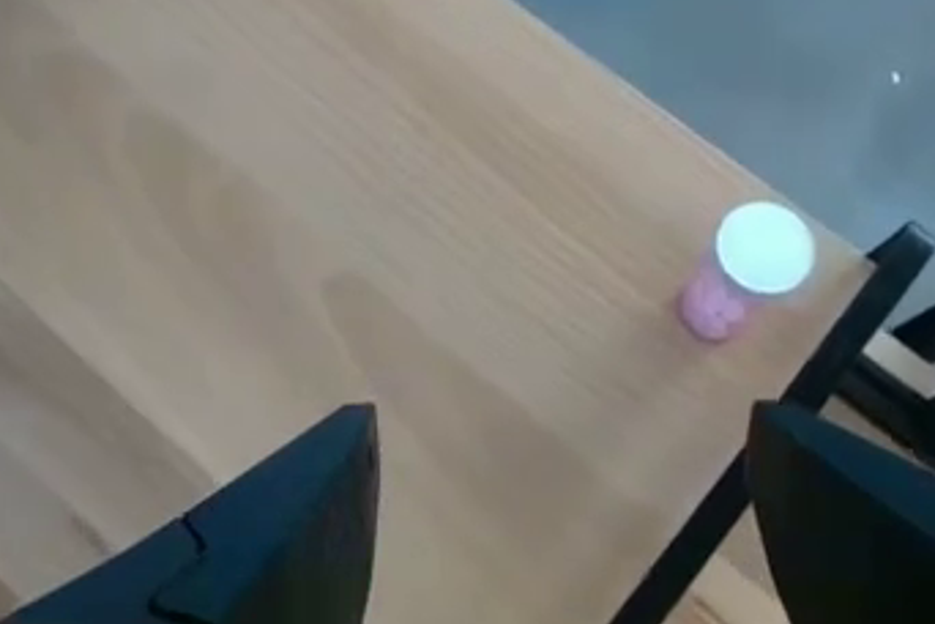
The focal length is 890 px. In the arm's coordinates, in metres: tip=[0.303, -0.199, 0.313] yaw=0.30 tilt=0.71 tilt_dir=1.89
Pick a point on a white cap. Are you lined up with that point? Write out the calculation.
White cap: at (750, 266)
Where the gripper would land if it went straight down: (540, 540)
Error right in the picture ≈ 0.056 m
Error up in the picture ≈ 0.066 m
Picture right, in the arm's axes = (cos(yaw), sin(yaw)) = (cos(0.30), sin(0.30)) = (0.955, 0.296)
Picture up, in the arm's axes = (-sin(yaw), cos(yaw)) = (-0.296, 0.955)
Move = error right × picture right + error up × picture up = 0.056 × (0.955, 0.296) + 0.066 × (-0.296, 0.955) = (0.034, 0.080) m
Target = tip + move = (0.303, -0.199) + (0.034, 0.080) = (0.337, -0.119) m
Distance to move = √(0.034² + 0.080²) = 0.087 m
Lined up (within 0.02 m)? 0.087 ≥ 0.02, so no
